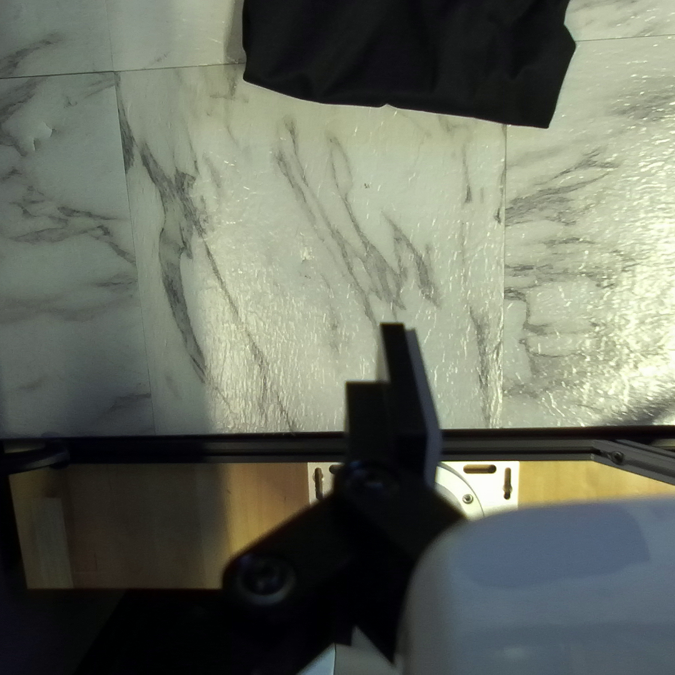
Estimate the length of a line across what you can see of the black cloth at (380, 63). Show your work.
Physical size ~ 23.2 cm
Endpoints: (246, 63), (568, 63)
Size in the image = 568 - 246 = 322 px
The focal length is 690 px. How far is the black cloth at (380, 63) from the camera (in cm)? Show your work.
Distance from the camera = focal length * physical size / size in the image = 690 * 23.2 / 322 = 49.7 cm
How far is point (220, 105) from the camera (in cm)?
54.4
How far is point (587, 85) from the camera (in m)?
0.521
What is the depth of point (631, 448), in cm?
56.4
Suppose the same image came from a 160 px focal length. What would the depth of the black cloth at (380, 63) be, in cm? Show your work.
Distance from the camera = focal length * physical size / size in the image = 160 * 23.2 / 322 = 11.5 cm
